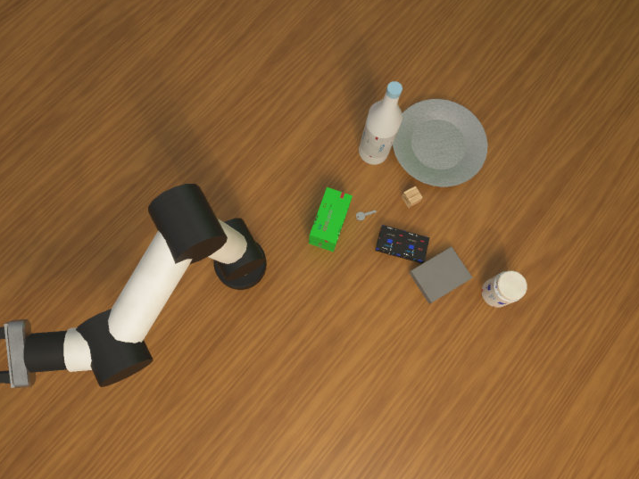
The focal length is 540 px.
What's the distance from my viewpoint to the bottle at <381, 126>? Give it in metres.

roughly 1.18 m

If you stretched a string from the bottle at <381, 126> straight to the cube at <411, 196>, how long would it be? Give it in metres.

roughly 0.22 m

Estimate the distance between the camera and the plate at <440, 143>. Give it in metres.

roughly 1.39 m

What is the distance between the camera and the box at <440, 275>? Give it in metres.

roughly 1.28 m

